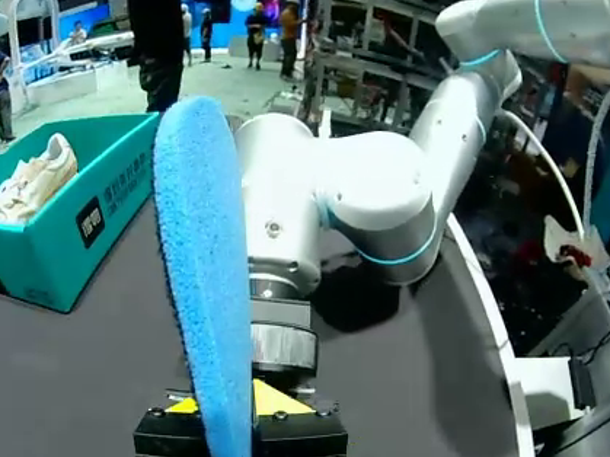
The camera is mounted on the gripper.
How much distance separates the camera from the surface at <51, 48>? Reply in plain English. That's 318.5 cm.
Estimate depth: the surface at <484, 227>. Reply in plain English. Roughly 215.1 cm from the viewpoint.
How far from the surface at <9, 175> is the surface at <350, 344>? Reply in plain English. I get 65.7 cm.
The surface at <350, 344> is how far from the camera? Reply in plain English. Somewhere near 35.2 cm.
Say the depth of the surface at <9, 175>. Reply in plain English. Somewhere near 37.6 cm.
